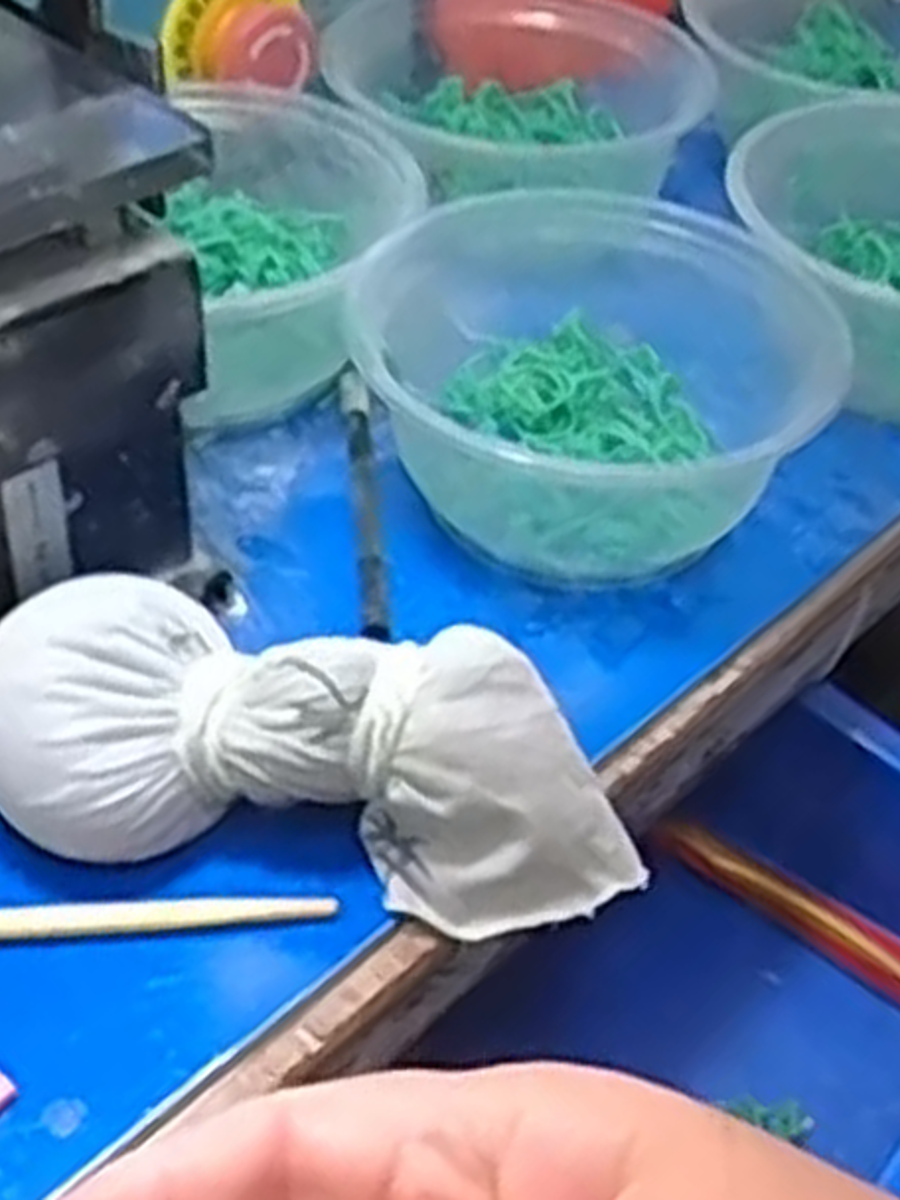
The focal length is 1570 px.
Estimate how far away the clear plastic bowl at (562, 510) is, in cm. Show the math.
Endpoints: (347, 352), (850, 352)
Actual size: about 14.6 cm
Apparent size = 850 - 347 = 503 px
Distance from the camera = focal length * actual size / apparent size = 1570 * 14.6 / 503 = 45.6 cm
